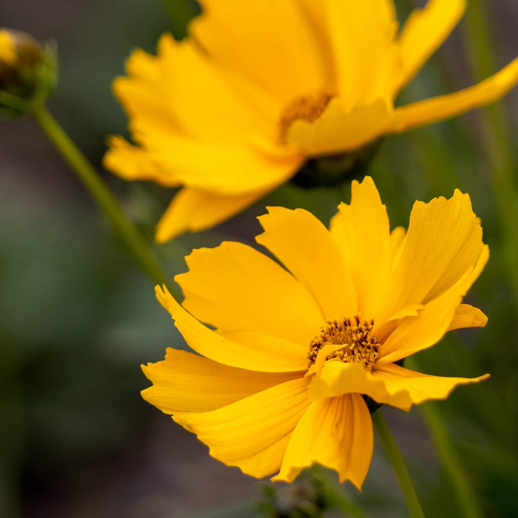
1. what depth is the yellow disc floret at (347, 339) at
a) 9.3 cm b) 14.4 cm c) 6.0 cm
b)
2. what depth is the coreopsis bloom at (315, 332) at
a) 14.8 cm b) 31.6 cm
a)
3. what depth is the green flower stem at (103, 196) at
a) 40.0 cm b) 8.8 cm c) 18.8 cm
c)
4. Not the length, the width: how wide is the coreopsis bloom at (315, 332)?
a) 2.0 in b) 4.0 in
a)
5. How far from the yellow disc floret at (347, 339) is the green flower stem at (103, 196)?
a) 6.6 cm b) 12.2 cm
a)
